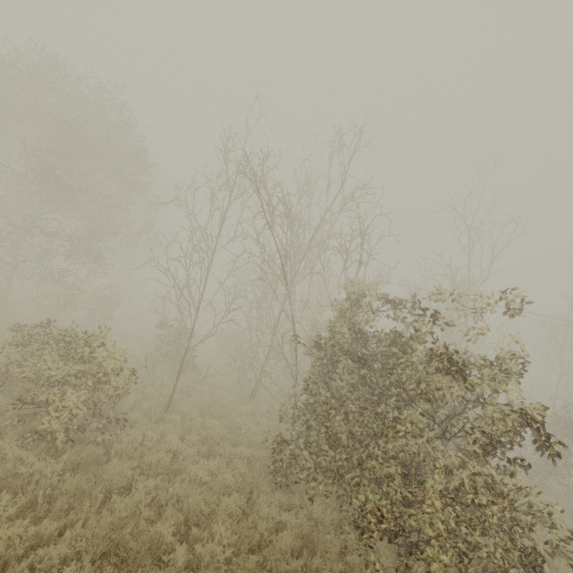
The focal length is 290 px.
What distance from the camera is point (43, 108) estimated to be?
17000 mm

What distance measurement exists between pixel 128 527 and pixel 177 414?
489 centimetres

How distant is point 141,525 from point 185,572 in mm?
1103

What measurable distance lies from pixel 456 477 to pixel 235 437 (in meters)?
6.96

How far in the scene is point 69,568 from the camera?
14.0 ft

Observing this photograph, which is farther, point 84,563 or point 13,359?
point 13,359

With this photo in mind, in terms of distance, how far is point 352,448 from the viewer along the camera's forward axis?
6719mm

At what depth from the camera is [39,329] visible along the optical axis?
8688 millimetres

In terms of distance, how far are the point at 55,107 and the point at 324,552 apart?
24.2 metres

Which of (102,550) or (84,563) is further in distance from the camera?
(102,550)

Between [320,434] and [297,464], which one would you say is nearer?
[320,434]

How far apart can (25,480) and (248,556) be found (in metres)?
4.54

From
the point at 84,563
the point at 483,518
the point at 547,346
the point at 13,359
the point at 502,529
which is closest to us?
the point at 84,563

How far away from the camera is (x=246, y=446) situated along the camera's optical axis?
9352mm

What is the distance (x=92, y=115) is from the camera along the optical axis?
1731cm

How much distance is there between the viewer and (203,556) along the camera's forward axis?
16.1 feet

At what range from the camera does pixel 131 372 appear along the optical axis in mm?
8430

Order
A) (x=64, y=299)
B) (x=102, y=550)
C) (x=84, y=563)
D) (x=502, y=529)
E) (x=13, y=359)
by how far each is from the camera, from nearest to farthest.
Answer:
(x=84, y=563) → (x=102, y=550) → (x=502, y=529) → (x=13, y=359) → (x=64, y=299)

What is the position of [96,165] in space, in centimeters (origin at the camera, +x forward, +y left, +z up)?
(1647, 1094, 697)

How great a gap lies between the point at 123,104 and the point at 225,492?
2154cm

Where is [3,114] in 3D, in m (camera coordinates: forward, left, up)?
(15.70, 15.53, 9.45)

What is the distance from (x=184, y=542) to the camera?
5.33m
